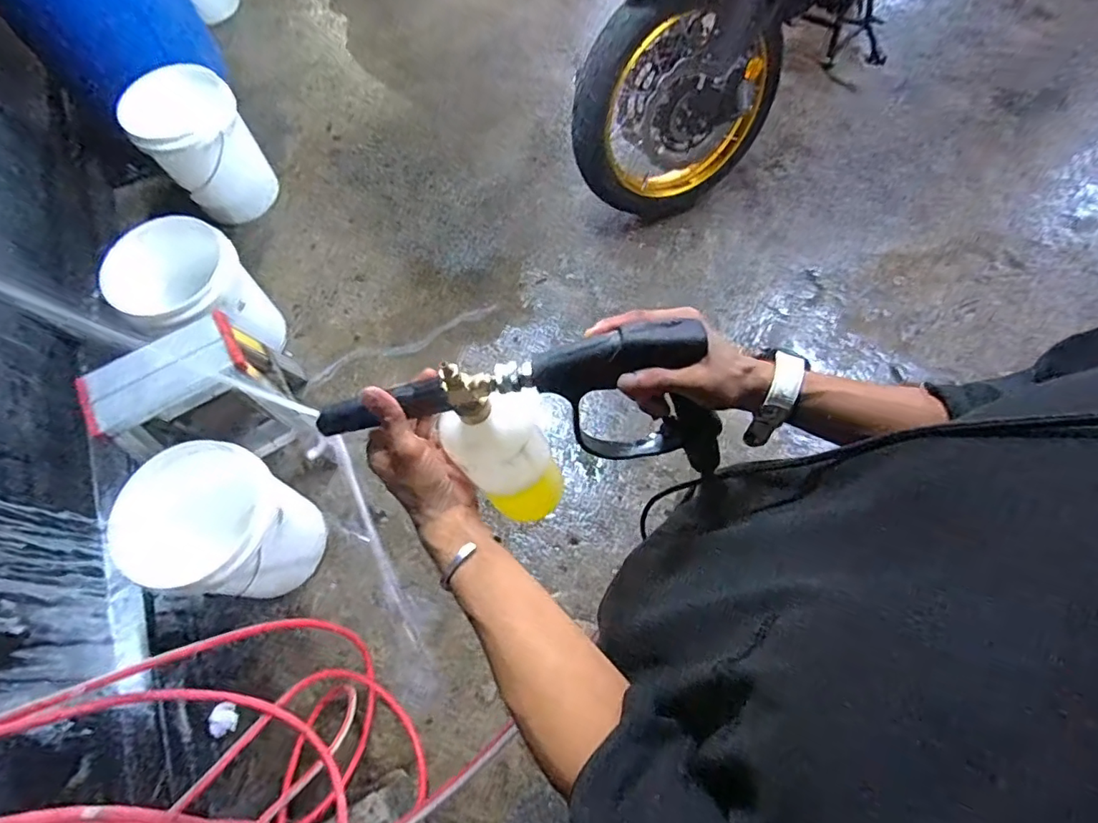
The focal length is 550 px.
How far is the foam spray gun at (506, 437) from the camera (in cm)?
46.6
